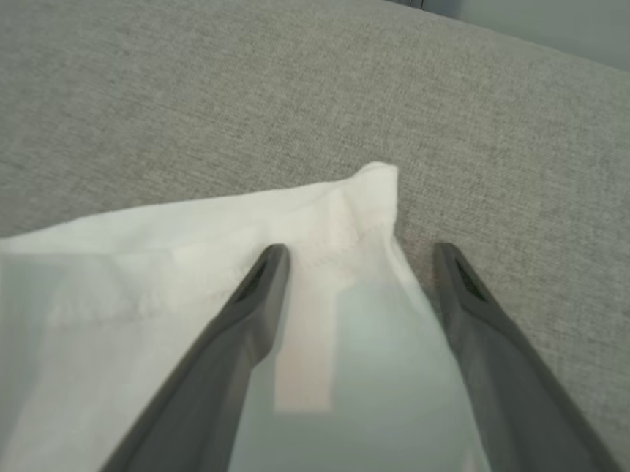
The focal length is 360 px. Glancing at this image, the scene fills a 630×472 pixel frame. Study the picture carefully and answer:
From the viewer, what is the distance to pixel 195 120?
123mm

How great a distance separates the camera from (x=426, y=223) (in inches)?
4.40

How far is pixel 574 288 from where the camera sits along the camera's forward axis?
10.5 cm

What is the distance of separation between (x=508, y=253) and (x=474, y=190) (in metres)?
0.023

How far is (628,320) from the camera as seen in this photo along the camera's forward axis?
0.335 feet

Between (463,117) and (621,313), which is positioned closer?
(621,313)

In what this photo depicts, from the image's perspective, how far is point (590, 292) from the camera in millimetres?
105

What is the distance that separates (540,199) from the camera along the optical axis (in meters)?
0.115

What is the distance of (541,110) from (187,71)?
5.20 inches

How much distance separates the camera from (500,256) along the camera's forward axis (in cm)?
10.8

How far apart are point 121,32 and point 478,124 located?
0.448 feet

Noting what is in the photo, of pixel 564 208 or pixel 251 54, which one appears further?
pixel 251 54

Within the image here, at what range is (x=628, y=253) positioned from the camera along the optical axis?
0.109m

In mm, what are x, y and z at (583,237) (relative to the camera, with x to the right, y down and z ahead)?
(88, 1, 110)

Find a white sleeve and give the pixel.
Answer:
(134, 255)

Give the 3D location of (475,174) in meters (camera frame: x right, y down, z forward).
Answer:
(0.054, -0.021, 0.118)

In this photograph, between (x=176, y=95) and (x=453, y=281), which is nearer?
(x=453, y=281)

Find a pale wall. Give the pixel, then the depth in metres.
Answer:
(609,14), 0.317 metres

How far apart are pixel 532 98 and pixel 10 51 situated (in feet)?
0.642
